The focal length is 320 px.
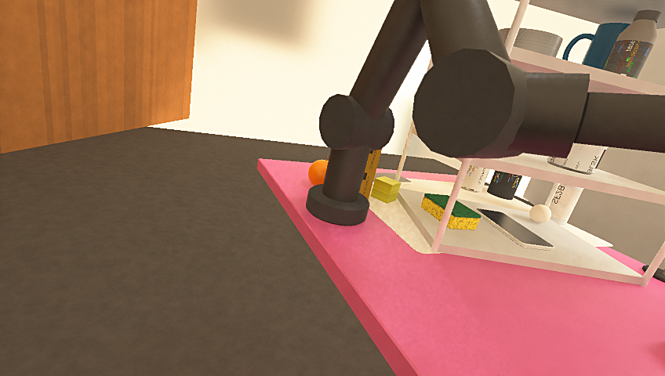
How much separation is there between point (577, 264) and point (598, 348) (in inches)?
8.92

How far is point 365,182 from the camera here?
64.6cm

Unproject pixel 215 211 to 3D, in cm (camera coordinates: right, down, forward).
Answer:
(-91.5, 18.7, 248.2)

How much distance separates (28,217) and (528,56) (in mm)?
2585

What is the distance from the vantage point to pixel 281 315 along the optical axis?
5.254ft

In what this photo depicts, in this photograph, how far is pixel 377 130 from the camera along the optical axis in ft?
1.66

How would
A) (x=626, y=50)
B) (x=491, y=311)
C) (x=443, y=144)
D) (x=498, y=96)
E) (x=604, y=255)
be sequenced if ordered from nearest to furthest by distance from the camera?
1. (x=498, y=96)
2. (x=443, y=144)
3. (x=491, y=311)
4. (x=626, y=50)
5. (x=604, y=255)

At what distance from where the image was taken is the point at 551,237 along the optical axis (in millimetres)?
666

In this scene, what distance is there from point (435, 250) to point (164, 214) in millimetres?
2242

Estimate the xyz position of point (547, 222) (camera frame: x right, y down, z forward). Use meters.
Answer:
(0.517, 0.084, 0.763)

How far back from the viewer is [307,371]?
52.42 inches

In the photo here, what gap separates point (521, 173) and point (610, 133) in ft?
0.87

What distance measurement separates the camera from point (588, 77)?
235 millimetres

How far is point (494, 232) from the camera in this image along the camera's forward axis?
2.042ft

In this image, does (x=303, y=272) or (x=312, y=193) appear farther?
(x=303, y=272)

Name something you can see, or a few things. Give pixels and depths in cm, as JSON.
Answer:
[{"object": "block", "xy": [385, 189], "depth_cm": 68.8}, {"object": "bottle", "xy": [634, 45], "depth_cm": 50.9}, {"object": "sponge", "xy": [459, 214], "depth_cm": 58.0}, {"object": "ball", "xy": [540, 213], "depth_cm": 72.6}]

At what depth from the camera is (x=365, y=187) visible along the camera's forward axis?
64.9 cm

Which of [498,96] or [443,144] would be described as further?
[443,144]
